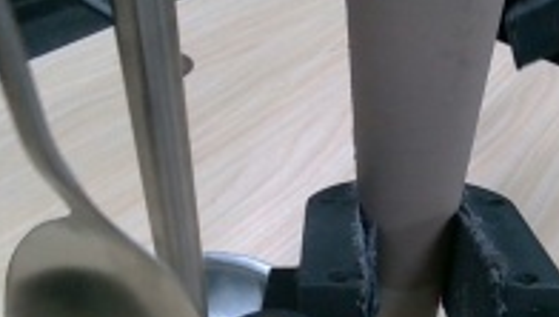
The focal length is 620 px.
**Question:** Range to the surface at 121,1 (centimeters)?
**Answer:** Approximately 18.7 centimeters.

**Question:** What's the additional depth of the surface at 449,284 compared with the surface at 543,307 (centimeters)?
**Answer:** Approximately 2.6 centimeters.

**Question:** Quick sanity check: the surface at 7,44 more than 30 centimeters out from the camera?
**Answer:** No.

